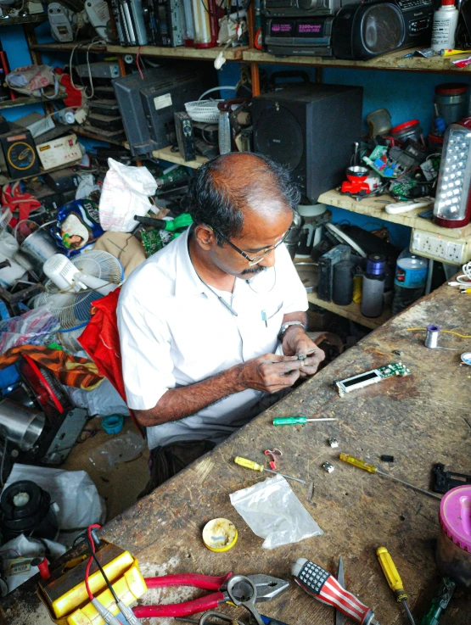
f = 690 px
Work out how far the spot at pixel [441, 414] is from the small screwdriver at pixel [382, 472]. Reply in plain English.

Approximately 0.158 meters.

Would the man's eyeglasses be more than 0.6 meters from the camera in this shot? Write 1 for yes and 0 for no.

1

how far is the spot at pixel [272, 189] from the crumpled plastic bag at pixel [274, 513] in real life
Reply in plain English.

The distance is about 0.501 meters.

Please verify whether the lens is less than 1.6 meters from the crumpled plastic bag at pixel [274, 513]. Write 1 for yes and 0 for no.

1

